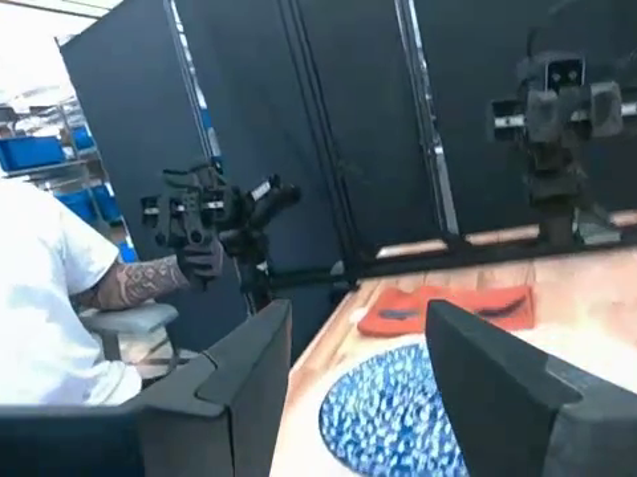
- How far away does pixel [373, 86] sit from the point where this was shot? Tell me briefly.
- From the lens, pixel [373, 86] is about 1.47 m away.
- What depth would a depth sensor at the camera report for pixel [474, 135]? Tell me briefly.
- Judging by eye, pixel [474, 135] is 1.41 m from the camera.
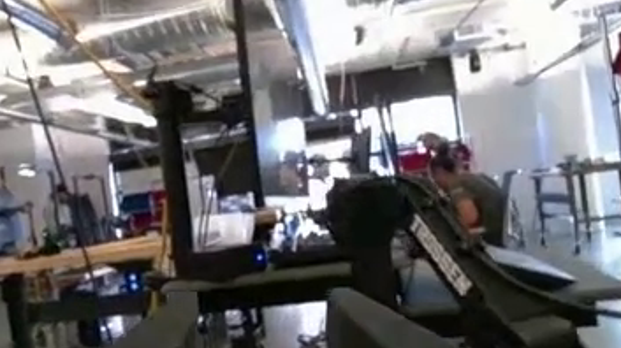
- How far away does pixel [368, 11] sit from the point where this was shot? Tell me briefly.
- From the lens, pixel [368, 11] is about 4.55 m away.
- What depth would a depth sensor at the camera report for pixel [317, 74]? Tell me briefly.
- Judging by eye, pixel [317, 74] is 5.34 m from the camera.
